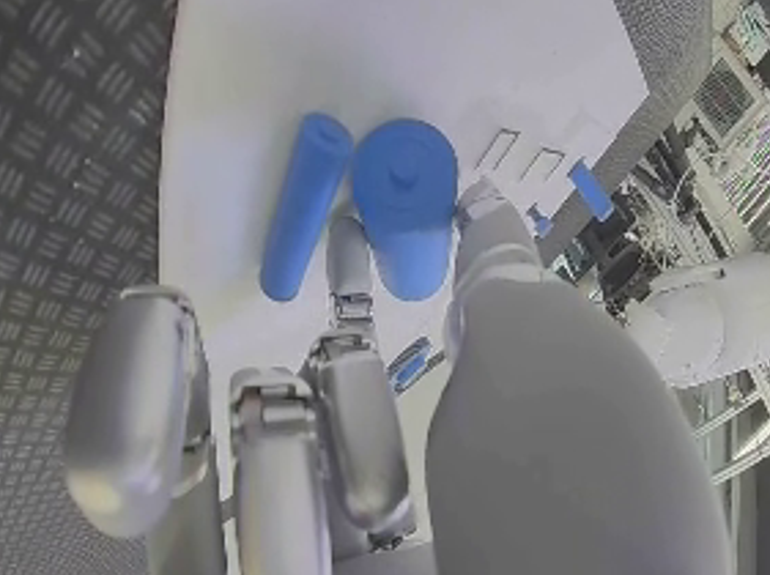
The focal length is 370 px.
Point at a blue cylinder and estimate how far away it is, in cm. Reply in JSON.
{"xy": [319, 157], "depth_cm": 9.0}
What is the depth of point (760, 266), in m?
0.331
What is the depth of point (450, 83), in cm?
11.8
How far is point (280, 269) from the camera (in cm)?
11.3
